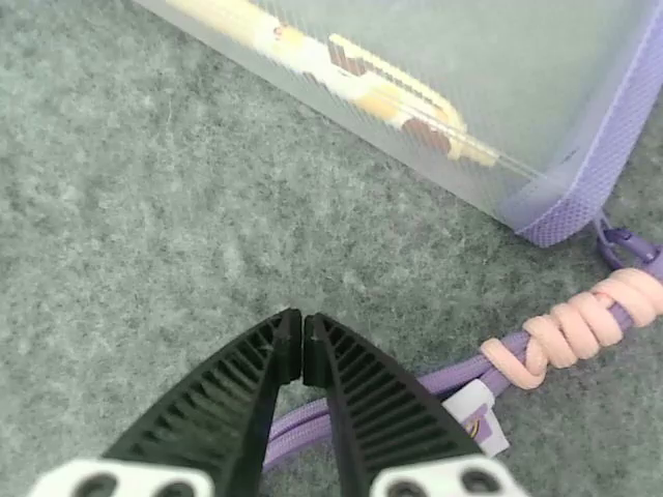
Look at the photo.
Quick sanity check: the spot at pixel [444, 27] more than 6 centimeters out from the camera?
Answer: yes
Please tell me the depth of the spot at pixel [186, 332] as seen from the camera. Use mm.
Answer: approximately 136 millimeters
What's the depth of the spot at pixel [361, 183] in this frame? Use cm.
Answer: approximately 14.1 centimeters
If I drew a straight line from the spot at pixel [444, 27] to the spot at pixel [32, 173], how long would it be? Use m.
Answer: approximately 0.134 meters
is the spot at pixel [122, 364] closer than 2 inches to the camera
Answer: no
